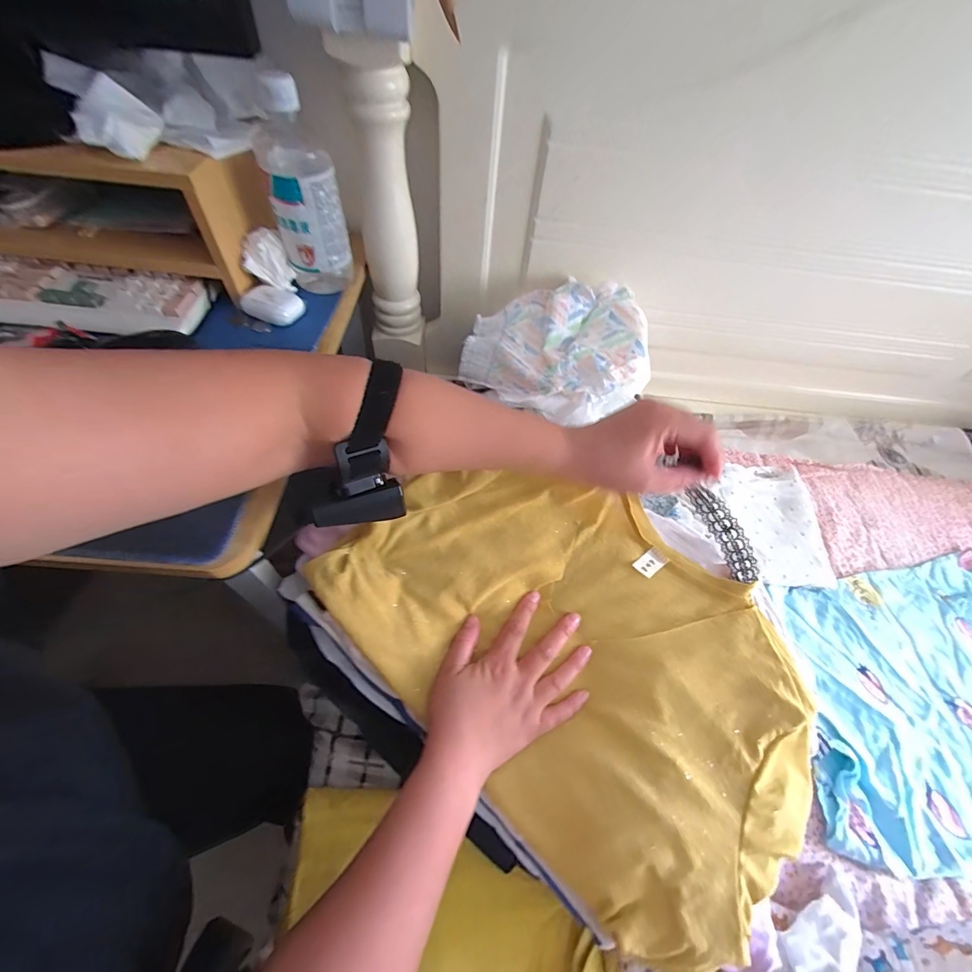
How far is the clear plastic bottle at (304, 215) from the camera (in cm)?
43.8
